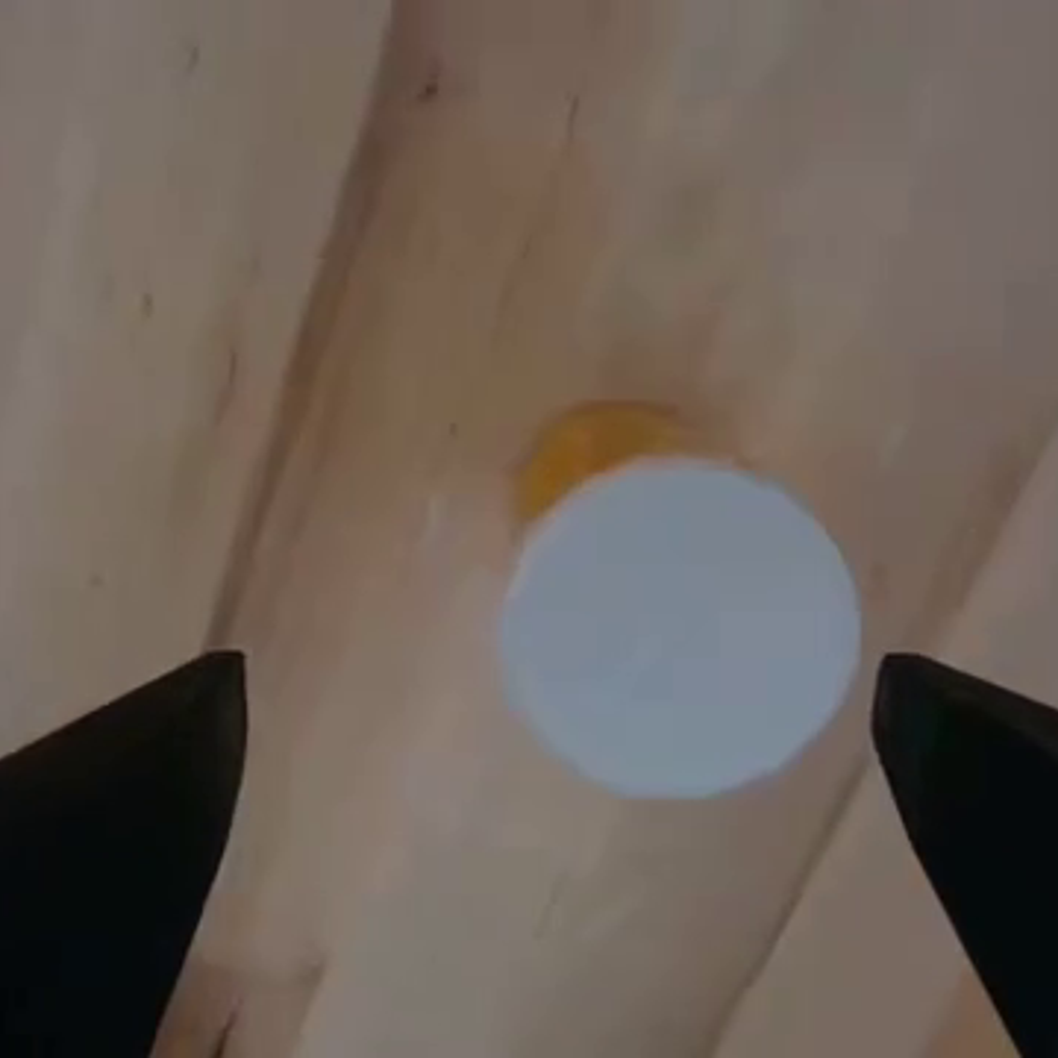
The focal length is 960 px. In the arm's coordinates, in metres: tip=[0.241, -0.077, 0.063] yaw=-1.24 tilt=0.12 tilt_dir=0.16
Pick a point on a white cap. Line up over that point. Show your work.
White cap: at (677, 621)
Where the gripper would land: (570, 670)
Offset right in the image ≈ 0.014 m
Offset up in the image ≈ 0.007 m
Image right, in the arm's axes = (cos(yaw), sin(yaw)) = (cos(-1.24), sin(-1.24)) = (0.325, -0.946)
Image up, in the arm's axes = (-sin(yaw), cos(yaw)) = (0.946, 0.325)
Move = offset right × image right + offset up × image up = 0.014 × (0.325, -0.946) + 0.007 × (0.946, 0.325) = (0.011, -0.011) m
Goal = tip + move = (0.241, -0.077) + (0.011, -0.011) = (0.252, -0.088) m
Length of the move = √(0.011² + (-0.011)²) = 0.016 m
Lined up to begin with (within 0.02 m)? 0.016 < 0.02, so yes
